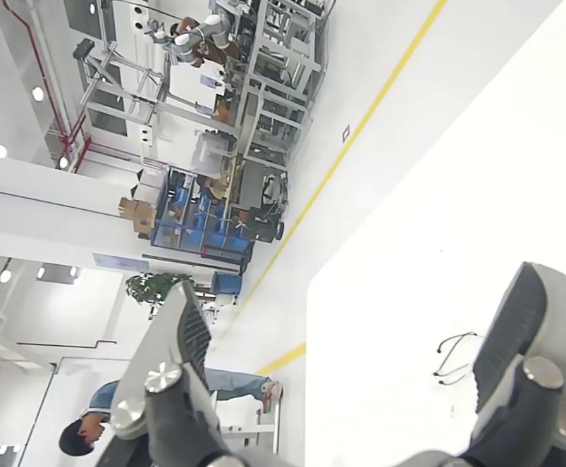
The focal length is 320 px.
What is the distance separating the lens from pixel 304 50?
3886 mm

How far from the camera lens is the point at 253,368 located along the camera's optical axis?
3.940 metres

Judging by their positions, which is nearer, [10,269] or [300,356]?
[300,356]

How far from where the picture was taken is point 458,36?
5.032ft

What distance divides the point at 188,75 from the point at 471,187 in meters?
5.401

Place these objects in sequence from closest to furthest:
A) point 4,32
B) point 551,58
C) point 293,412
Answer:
point 551,58
point 293,412
point 4,32

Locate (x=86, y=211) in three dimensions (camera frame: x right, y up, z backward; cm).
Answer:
(-288.1, 27.7, -553.4)

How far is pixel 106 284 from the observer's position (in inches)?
263.49

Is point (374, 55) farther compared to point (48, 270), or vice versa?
point (48, 270)

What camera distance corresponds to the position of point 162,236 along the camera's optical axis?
220.34 inches

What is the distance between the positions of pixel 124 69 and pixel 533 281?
222.03 inches

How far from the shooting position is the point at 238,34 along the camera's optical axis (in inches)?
153.17

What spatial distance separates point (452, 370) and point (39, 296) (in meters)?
7.545

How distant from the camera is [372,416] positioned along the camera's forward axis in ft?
1.547

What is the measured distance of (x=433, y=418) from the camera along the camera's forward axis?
350 millimetres

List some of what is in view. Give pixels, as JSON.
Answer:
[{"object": "zip tie", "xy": [450, 358]}]

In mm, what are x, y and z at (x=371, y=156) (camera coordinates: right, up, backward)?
(636, 532, -2165)

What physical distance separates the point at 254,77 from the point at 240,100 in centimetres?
42.1
